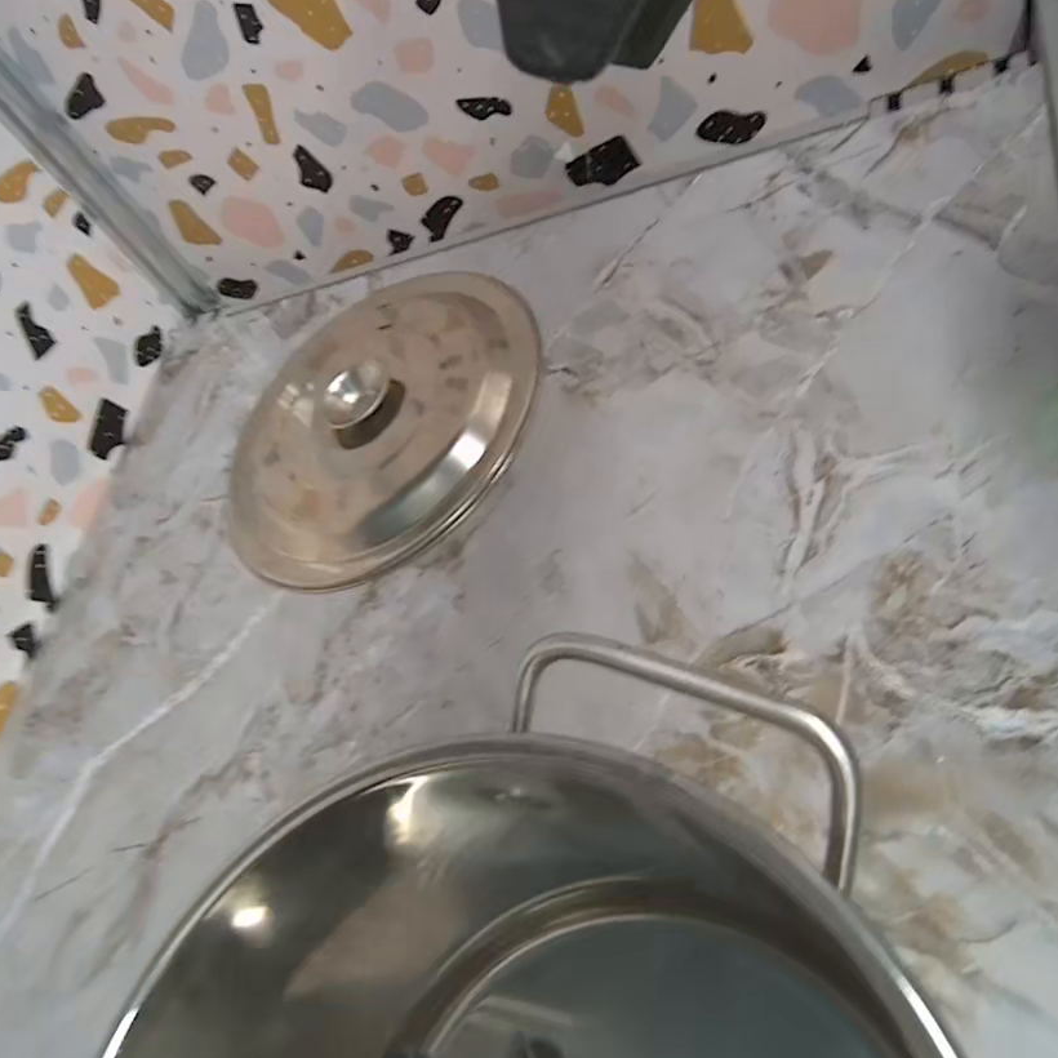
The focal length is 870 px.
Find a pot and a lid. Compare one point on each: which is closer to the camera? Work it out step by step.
Pot: pixel (510, 912), depth ≈ 37.4 cm
Lid: pixel (381, 434), depth ≈ 59.1 cm
Compare the depths: 37.4 < 59.1
Closer: pot
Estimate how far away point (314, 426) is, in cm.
62.7
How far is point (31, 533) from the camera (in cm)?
72.6
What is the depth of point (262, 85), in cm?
67.9
